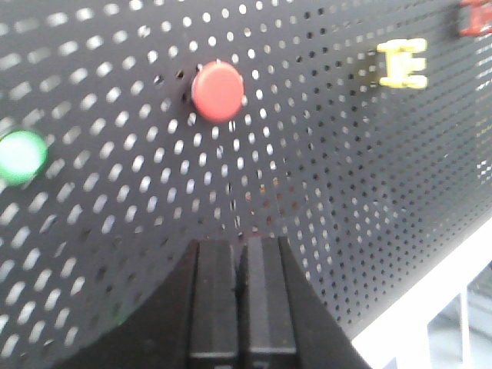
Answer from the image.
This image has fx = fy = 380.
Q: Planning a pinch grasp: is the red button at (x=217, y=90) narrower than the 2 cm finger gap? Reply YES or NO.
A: NO
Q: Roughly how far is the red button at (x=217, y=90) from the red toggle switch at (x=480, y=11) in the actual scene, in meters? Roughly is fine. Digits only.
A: 0.37
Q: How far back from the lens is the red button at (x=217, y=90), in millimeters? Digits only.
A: 251
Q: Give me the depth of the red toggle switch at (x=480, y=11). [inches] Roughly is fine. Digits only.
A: 17
